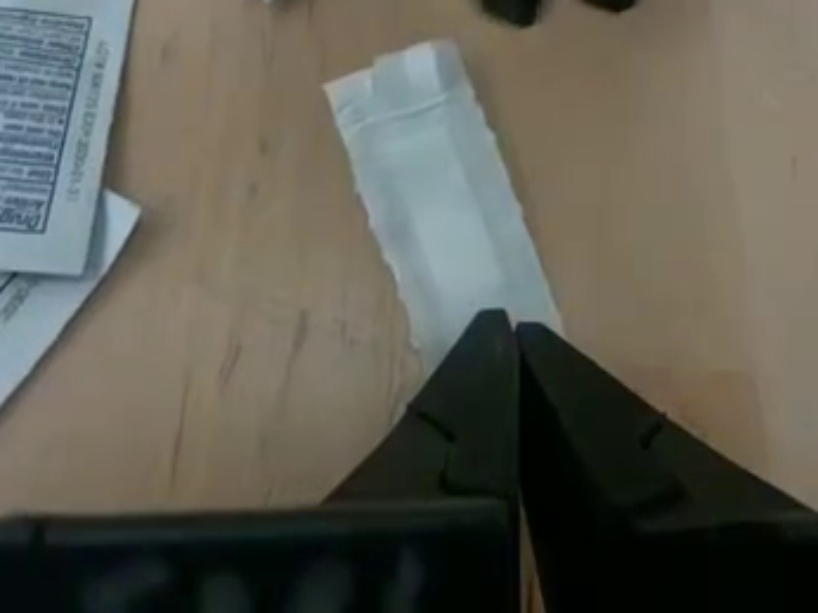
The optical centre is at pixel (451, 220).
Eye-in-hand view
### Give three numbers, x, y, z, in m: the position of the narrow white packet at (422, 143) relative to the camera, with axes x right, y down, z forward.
(-0.005, -0.012, 0.120)

